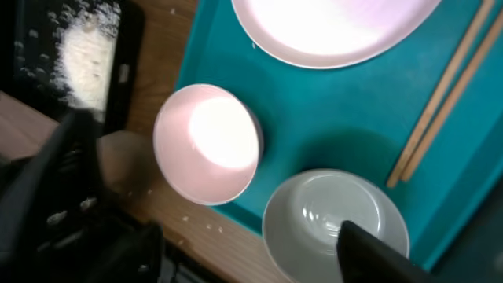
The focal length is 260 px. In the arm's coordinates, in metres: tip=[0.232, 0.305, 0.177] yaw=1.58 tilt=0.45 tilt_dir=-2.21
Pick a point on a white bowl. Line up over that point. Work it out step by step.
White bowl: at (334, 220)
Where the gripper would land: (314, 148)
Error right in the image ≈ 0.023 m
Error up in the image ≈ -0.070 m
Image right, in the arm's axes = (cos(yaw), sin(yaw)) = (cos(1.58), sin(1.58)) = (-0.009, 1.000)
Image up, in the arm's axes = (-sin(yaw), cos(yaw)) = (-1.000, -0.009)
Move = error right × image right + error up × image up = 0.023 × (-0.009, 1.000) + (-0.070) × (-1.000, -0.009) = (0.070, 0.024) m
Target = tip + move = (0.232, 0.305) + (0.070, 0.024) = (0.302, 0.329) m
Distance to move = √(0.070² + 0.024²) = 0.074 m
Lined up already (within 0.02 m)? 0.074 ≥ 0.02, so no
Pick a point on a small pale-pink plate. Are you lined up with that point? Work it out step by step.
Small pale-pink plate: at (207, 141)
Where the gripper would land: (314, 148)
Error right in the image ≈ -0.123 m
Error up in the image ≈ 0.000 m
Image right, in the arm's axes = (cos(yaw), sin(yaw)) = (cos(1.58), sin(1.58)) = (-0.009, 1.000)
Image up, in the arm's axes = (-sin(yaw), cos(yaw)) = (-1.000, -0.009)
Move = error right × image right + error up × image up = -0.123 × (-0.009, 1.000) + 0.000 × (-1.000, -0.009) = (0.001, -0.123) m
Target = tip + move = (0.232, 0.305) + (0.001, -0.123) = (0.233, 0.182) m
Distance to move = √(0.001² + (-0.123)²) = 0.123 m
Lined up (within 0.02 m)? 0.123 ≥ 0.02, so no
